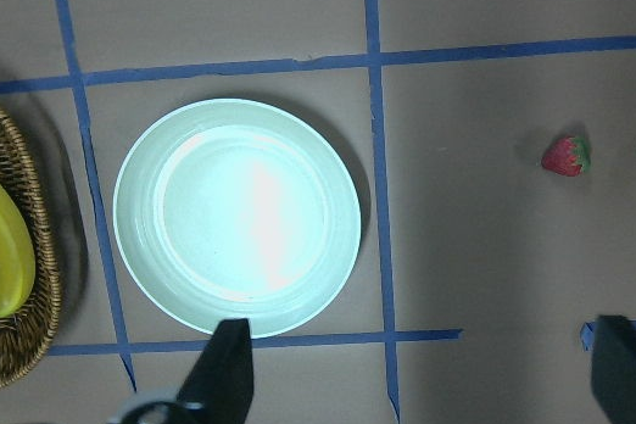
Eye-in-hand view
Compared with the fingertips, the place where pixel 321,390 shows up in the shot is lower.
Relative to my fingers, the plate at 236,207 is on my left.
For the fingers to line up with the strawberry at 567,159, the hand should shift 12 centimetres to the right.
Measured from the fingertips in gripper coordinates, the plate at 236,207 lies 14 centimetres to the left, 4 centimetres down and 30 centimetres forward.
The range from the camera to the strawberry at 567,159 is 43 centimetres.
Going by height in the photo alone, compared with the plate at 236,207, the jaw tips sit lower.
